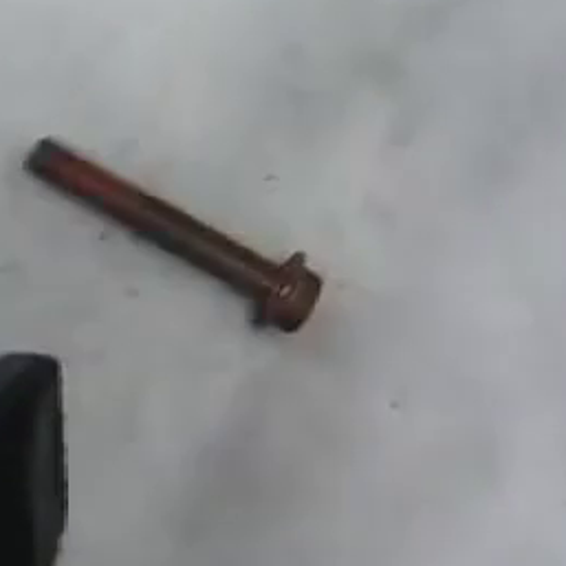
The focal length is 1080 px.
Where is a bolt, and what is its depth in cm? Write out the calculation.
Pixel: (177, 232)
Endpoints: (40, 179), (314, 306)
Apparent size = √((314 − 40)² + (306 − 179)²) = 302 px
True size ≈ 6.9 cm
Depth = focal length × true size ÷ apparent size = 1080 × 6.9 ÷ 302 = 24.7 cm
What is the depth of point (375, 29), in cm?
30.2
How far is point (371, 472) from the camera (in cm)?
25.7
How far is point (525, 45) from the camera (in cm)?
32.3
